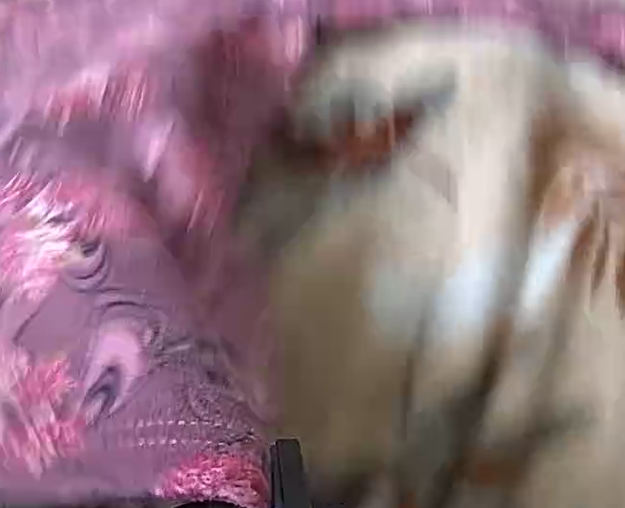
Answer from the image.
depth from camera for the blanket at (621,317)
24.7 centimetres
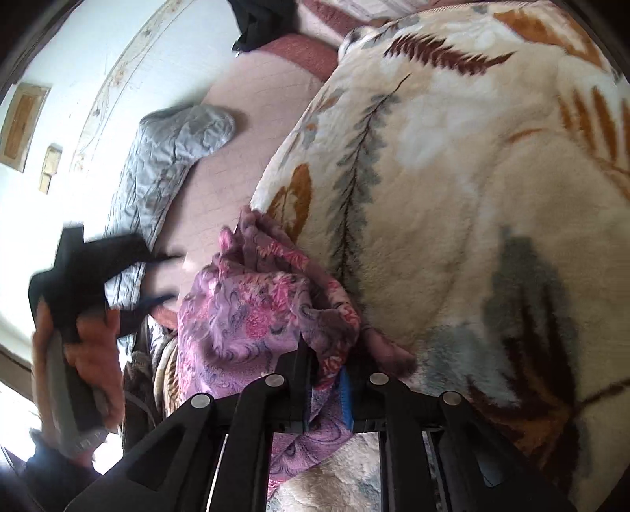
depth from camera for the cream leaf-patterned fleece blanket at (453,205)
10.6 centimetres
